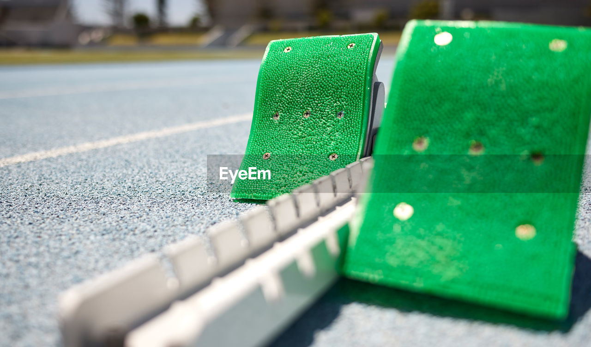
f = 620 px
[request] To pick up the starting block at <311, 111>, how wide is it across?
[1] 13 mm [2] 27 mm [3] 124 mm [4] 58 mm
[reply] 3
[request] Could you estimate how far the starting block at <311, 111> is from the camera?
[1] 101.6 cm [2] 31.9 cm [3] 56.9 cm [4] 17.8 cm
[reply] 3
